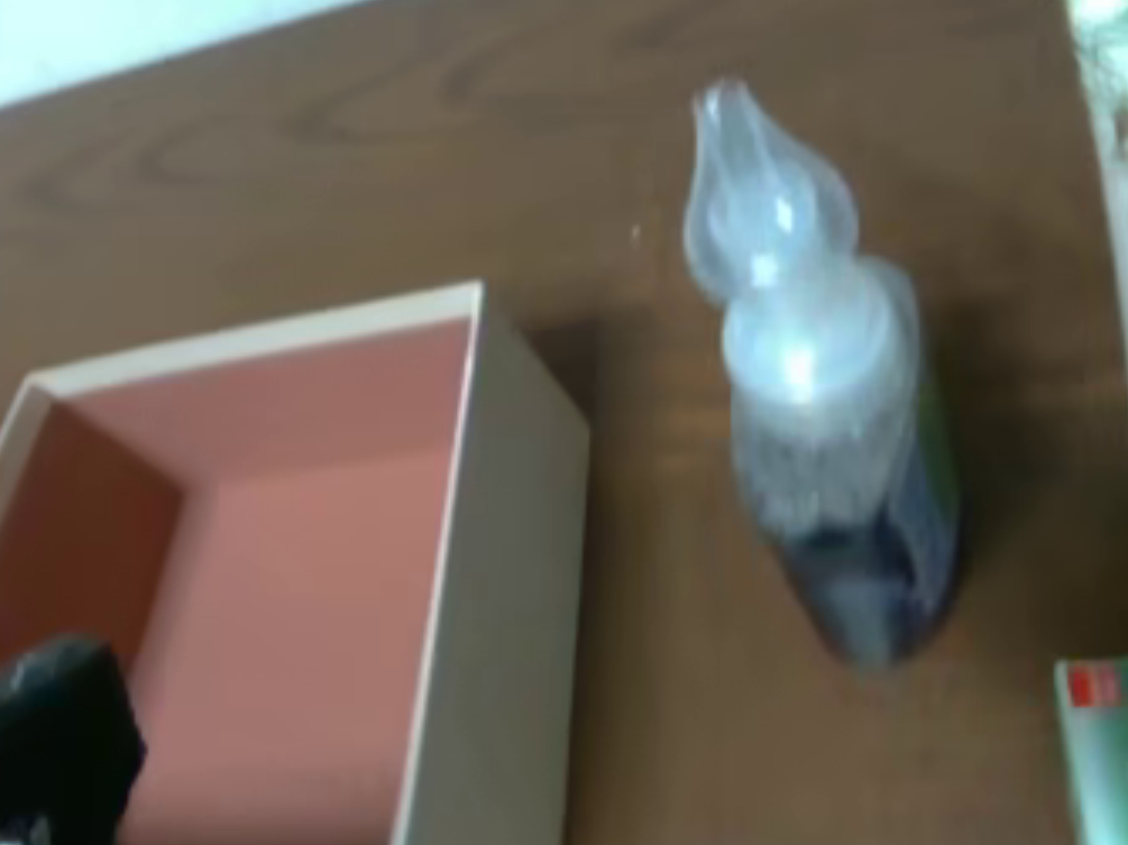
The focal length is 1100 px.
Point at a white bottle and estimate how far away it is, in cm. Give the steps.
Location: (840, 442)
Endpoints: (734, 388), (921, 346)
Span in the image = sqrt((921 - 734)**2 + (388 - 346)**2) = 192 px
Actual span ~ 4.5 cm
Depth = focal length * actual span / span in the image = 1100 * 4.5 / 192 = 25.8 cm
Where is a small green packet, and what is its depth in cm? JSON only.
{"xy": [1126, 698], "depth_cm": 27.2}
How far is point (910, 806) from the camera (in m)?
0.299
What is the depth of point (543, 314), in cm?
44.2
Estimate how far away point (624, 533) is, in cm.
37.6
